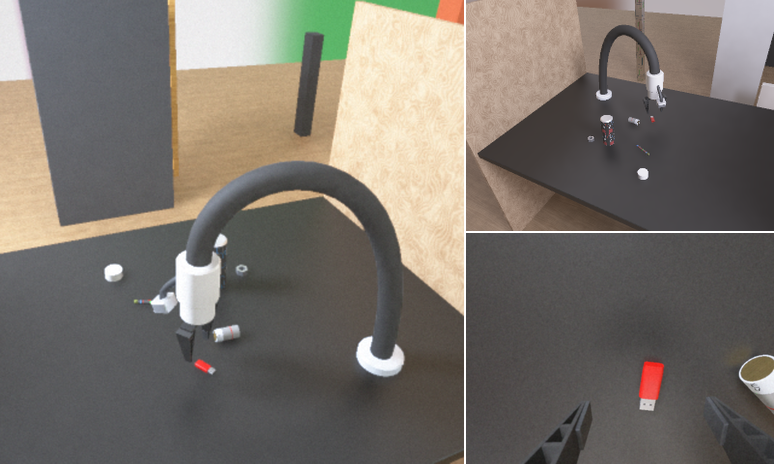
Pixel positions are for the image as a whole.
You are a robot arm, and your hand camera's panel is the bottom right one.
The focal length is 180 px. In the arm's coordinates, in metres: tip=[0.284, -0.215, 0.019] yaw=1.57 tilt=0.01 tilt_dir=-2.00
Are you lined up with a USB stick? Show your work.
USB stick: at (650, 385)
Where the gripper would land: (643, 371)
Offset right in the image: about 0.005 m
Offset up in the image: about -0.011 m
Image right, in the arm's axes = (cos(yaw), sin(yaw)) = (cos(1.57), sin(1.57)) = (0.001, 1.000)
Image up, in the arm's axes = (-sin(yaw), cos(yaw)) = (-1.000, 0.001)
Move = offset right * image right + offset up * image up = 0.005 * (0.001, 1.000) + (-0.011) * (-1.000, 0.001) = (0.011, 0.005) m
New position = tip + move = (0.284, -0.215) + (0.011, 0.005) = (0.295, -0.210) m
Distance to move = sqrt(0.011^2 + 0.005^2) = 0.012 m
Lined up (within 0.02 m)? 0.012 < 0.02, so yes
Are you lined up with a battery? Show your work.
Battery: at (773, 387)
Where the gripper would land: (643, 371)
Offset right in the image: about 0.087 m
Offset up in the image: about -0.005 m
Image right, in the arm's axes = (cos(yaw), sin(yaw)) = (cos(1.57), sin(1.57)) = (0.001, 1.000)
Image up, in the arm's axes = (-sin(yaw), cos(yaw)) = (-1.000, 0.001)
Move = offset right * image right + offset up * image up = 0.087 * (0.001, 1.000) + (-0.005) * (-1.000, 0.001) = (0.005, 0.087) m
New position = tip + move = (0.284, -0.215) + (0.005, 0.087) = (0.289, -0.128) m
Distance to move = sqrt(0.005^2 + 0.087^2) = 0.087 m
Lined up (within 0.02 m)? 0.087 >= 0.02, so no
